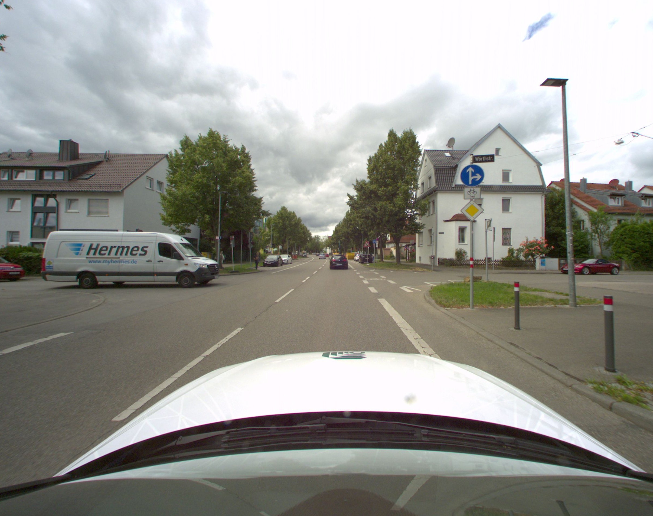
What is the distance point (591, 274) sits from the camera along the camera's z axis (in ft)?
60.5

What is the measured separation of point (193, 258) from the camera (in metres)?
12.7

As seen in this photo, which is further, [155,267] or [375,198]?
[375,198]

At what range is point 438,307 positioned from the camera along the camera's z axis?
699 centimetres

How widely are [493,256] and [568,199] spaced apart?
21583 mm

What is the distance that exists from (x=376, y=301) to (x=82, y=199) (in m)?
27.3

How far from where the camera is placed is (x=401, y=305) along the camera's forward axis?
295 inches

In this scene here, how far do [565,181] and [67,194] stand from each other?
32.9 metres

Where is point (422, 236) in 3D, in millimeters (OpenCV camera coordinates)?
(11730, -2564, 31290)

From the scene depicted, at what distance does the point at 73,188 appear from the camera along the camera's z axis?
22743 millimetres

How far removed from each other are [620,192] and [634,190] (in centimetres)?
835

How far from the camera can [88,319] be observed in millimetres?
6719

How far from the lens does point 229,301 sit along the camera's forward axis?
28.1ft

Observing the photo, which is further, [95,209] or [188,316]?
[95,209]

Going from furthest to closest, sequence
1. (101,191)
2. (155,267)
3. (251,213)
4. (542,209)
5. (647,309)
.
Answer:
(542,209) → (101,191) → (251,213) → (155,267) → (647,309)

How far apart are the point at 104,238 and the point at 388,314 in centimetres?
1336

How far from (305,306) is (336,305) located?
2.96 feet

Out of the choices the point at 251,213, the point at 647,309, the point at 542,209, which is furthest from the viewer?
the point at 542,209

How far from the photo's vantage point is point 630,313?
18.5 feet

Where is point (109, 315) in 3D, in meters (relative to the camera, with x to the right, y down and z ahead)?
(-5.52, 1.44, 7.08)

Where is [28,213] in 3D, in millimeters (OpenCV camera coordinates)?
(-25002, -3731, 23475)

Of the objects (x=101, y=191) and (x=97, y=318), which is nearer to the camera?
(x=97, y=318)

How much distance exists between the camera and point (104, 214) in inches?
915
